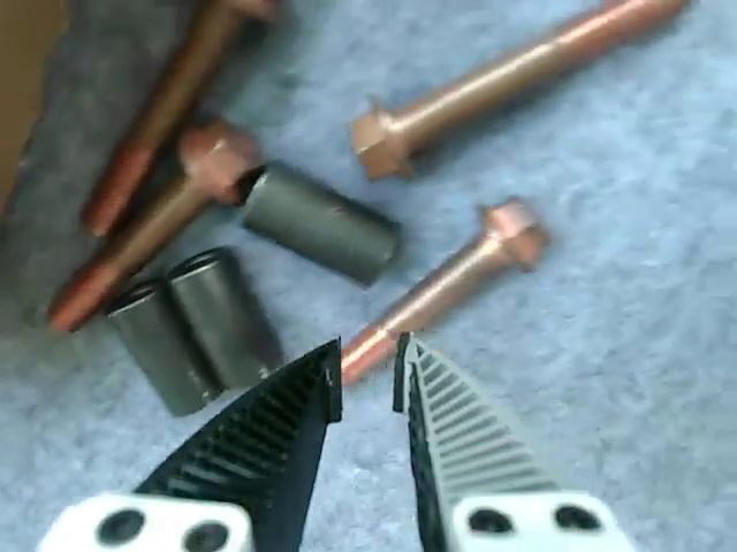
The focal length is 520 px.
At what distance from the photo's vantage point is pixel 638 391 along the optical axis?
0.473ft

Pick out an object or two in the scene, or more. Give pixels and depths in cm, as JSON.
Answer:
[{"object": "copper bolt", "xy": [443, 289], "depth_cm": 12.4}]

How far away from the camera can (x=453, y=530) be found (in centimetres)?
7.1

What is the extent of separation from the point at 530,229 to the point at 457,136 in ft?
0.09

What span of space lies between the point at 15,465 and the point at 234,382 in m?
0.09

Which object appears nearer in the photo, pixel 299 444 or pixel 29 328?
pixel 299 444

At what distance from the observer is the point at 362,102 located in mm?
117

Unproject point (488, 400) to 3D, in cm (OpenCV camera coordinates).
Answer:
(2.3, 2.4, 10.0)

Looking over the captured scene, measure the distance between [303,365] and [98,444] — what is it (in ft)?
0.29

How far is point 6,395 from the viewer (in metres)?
0.15

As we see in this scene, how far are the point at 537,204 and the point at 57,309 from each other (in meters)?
0.12

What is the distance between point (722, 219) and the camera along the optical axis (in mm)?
124

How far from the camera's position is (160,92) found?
4.41 inches

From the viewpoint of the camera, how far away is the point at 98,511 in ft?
0.24

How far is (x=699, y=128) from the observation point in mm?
117

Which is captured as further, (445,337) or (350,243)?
(445,337)

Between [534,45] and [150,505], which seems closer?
[150,505]

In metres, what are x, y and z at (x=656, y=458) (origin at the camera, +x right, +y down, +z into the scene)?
(0.084, 0.054, 0.153)
